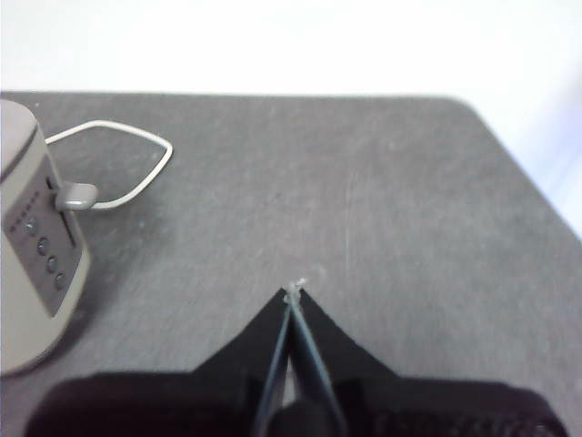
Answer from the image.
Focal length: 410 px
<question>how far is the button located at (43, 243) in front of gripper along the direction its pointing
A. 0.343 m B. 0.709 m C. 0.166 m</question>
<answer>C</answer>
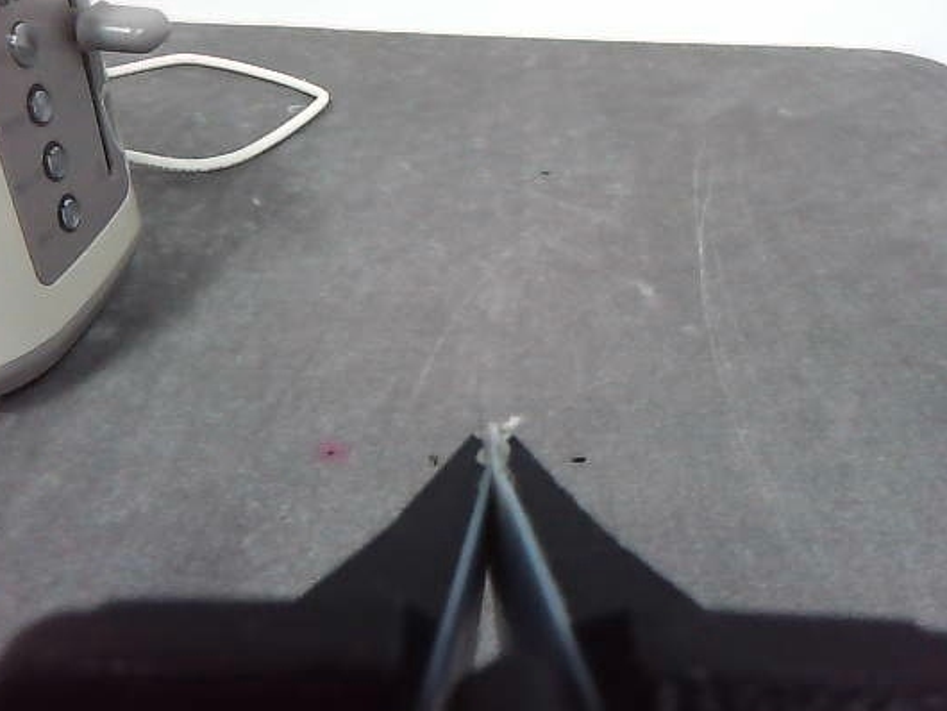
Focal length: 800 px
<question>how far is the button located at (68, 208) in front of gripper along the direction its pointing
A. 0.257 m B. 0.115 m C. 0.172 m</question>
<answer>C</answer>
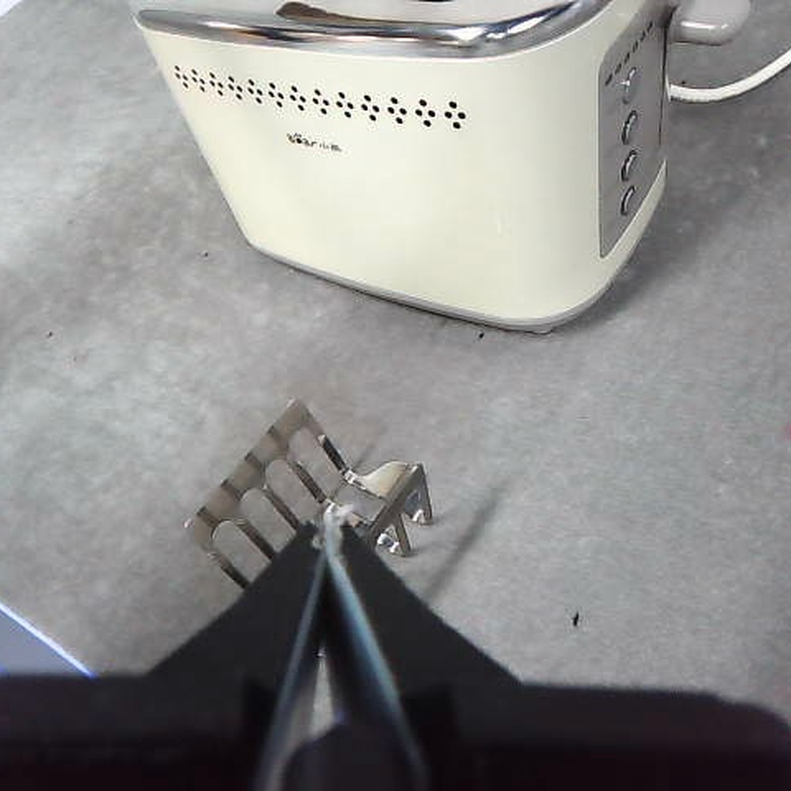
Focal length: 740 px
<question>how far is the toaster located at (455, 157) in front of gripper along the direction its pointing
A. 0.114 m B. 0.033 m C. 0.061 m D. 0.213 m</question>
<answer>D</answer>
